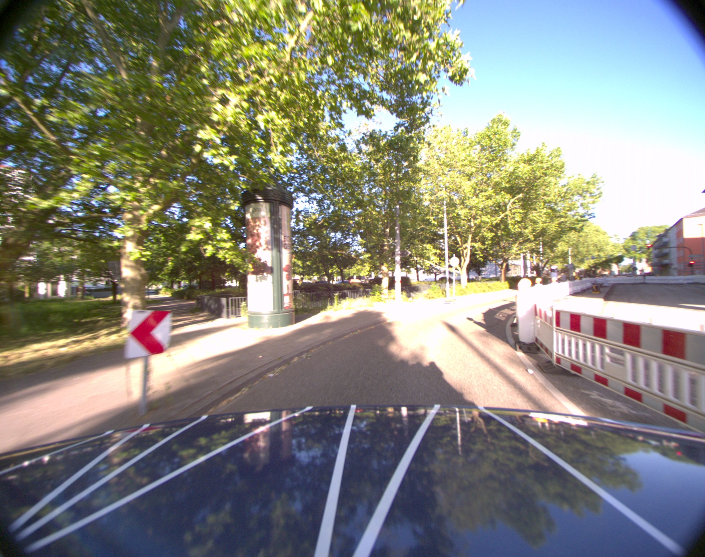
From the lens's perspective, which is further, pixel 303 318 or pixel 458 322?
pixel 303 318

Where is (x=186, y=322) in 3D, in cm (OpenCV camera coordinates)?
(-734, 181, 1084)

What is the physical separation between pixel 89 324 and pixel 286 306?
8.95 m

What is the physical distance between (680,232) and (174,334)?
273 ft

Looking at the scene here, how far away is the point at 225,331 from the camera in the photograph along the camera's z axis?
8387mm

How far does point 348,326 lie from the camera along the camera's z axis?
28.4 feet

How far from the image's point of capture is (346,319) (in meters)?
9.99

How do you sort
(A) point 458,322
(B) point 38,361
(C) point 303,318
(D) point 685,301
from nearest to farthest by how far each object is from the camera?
1. (B) point 38,361
2. (A) point 458,322
3. (C) point 303,318
4. (D) point 685,301

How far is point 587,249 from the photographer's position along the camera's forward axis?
62.0 m

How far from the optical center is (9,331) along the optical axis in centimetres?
880

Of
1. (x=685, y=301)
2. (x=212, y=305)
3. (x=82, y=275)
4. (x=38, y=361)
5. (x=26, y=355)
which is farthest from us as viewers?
(x=82, y=275)

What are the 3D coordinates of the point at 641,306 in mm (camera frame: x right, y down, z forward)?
(15446, 1367, 13307)

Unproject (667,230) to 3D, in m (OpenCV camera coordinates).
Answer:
(79.40, -12.87, 62.78)

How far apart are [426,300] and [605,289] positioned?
23861 millimetres

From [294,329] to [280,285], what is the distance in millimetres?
1563

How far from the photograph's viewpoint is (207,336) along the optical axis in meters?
7.62

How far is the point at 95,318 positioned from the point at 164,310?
11.8 ft

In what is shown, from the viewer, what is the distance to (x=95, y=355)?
5399 millimetres

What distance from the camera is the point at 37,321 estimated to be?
1110 centimetres

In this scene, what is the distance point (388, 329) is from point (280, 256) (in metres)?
4.37

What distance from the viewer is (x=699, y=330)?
7.96 metres

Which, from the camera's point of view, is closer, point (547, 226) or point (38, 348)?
point (38, 348)

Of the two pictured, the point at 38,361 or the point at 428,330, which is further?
the point at 428,330
